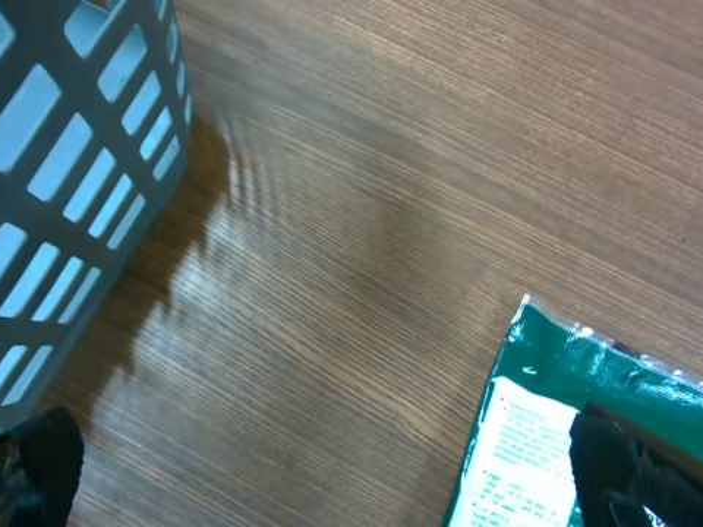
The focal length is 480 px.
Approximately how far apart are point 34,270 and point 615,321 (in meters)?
0.273

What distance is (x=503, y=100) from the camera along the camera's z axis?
29.3 centimetres

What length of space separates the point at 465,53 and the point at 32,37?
0.831ft

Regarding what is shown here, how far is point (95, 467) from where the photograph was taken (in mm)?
224

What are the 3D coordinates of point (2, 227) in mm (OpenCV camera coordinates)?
(-95, -10, 124)

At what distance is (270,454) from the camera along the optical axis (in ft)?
0.761

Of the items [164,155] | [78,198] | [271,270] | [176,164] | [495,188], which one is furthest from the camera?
[495,188]

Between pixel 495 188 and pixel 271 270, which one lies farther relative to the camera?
pixel 495 188

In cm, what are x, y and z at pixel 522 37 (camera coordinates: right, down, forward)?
(10.8, -14.4, 30.6)

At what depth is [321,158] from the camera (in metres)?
0.274

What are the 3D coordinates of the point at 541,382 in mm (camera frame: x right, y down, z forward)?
(97, 61, 248)

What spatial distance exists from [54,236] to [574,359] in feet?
0.804

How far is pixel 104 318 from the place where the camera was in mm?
242

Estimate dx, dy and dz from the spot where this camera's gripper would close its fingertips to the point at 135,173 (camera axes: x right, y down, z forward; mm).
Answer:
(-82, -70, 93)

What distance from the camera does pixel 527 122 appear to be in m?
0.290

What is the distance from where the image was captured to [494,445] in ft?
0.758

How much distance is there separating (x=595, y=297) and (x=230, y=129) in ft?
0.742

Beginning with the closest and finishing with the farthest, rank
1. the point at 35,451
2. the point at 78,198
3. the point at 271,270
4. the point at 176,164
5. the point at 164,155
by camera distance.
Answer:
the point at 35,451 → the point at 78,198 → the point at 164,155 → the point at 176,164 → the point at 271,270

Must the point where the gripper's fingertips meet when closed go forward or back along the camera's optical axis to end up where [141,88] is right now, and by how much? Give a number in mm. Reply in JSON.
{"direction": "forward", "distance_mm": 69}

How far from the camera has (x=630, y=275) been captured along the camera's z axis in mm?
271

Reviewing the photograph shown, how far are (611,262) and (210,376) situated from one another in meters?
0.228

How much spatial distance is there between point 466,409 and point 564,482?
0.055 metres

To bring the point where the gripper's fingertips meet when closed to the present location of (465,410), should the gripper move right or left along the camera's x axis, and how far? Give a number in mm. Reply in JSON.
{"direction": "right", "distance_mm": 63}

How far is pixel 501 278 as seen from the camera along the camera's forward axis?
264 mm

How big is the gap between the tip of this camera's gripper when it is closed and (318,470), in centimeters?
15.3

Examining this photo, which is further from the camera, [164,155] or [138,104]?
[164,155]

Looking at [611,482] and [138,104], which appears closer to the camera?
[611,482]
